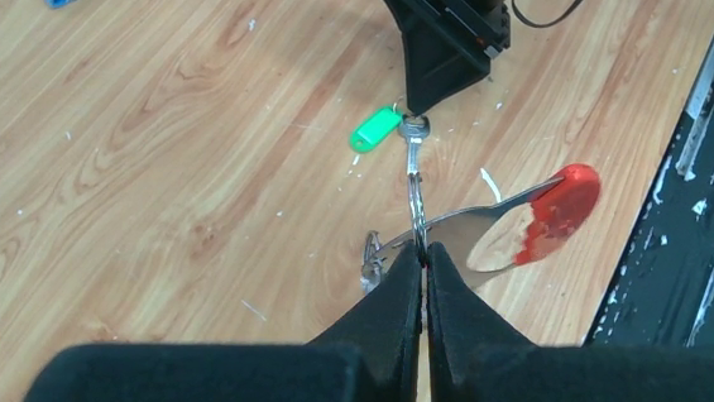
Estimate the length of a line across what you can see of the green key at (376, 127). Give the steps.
Actual span ≈ 4.7 cm
Edges: (353, 149), (396, 110)
Span in the image = √((396 - 353)² + (149 - 110)²) = 58 px
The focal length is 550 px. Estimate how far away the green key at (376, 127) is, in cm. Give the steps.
Distance = focal length × actual span / span in the image = 550 × 4.7 / 58 = 44.6 cm
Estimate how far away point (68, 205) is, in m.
0.393
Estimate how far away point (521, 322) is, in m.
0.388
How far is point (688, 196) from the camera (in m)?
0.434
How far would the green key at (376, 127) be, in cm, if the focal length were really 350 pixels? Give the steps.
Distance = focal length × actual span / span in the image = 350 × 4.7 / 58 = 28.4 cm
